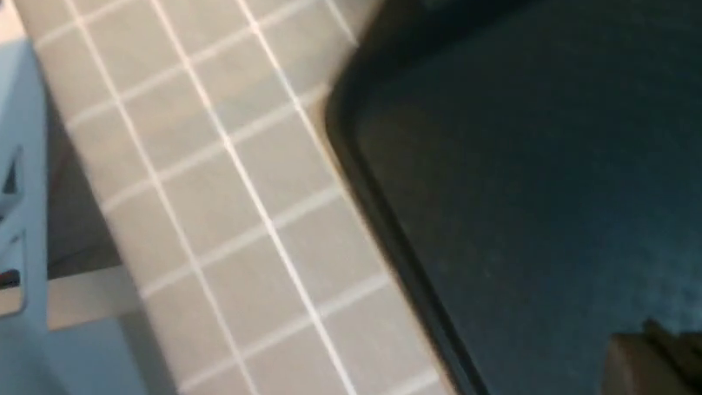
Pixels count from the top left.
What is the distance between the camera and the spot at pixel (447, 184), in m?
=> approx. 0.373 meters
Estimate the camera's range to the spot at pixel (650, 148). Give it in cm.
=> approx. 36.1 centimeters
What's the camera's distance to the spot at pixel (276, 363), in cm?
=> approx. 37.0 centimeters
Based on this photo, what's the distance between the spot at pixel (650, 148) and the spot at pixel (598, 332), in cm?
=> approx. 8.9 centimeters
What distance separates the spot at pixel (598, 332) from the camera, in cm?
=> approx. 34.7 centimeters
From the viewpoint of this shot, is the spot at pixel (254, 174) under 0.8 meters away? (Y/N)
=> Y
